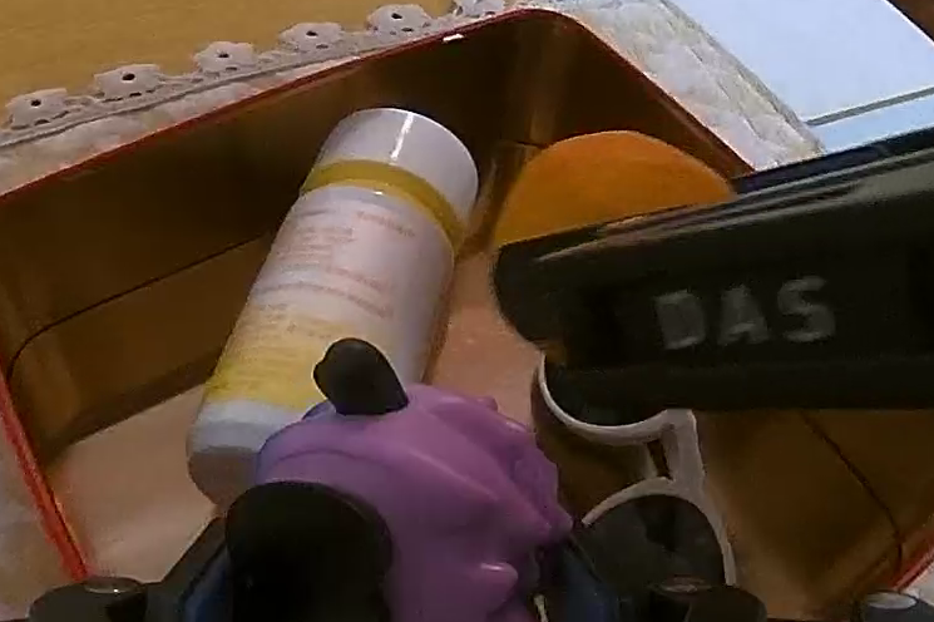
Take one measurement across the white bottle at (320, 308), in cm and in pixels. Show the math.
Physical span: about 4.3 cm
Endpoints: (256, 279), (427, 357)
Span in the image = sqrt((427 - 256)^2 + (357 - 279)^2) = 188 px
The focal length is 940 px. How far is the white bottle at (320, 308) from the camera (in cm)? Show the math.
Distance = focal length * physical span / span in the image = 940 * 4.3 / 188 = 21.5 cm
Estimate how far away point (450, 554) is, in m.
0.127
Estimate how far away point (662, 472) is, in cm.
21.8
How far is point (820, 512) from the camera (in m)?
0.227
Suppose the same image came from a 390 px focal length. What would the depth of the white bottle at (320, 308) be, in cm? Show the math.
Distance = focal length * physical span / span in the image = 390 * 4.3 / 188 = 8.9 cm
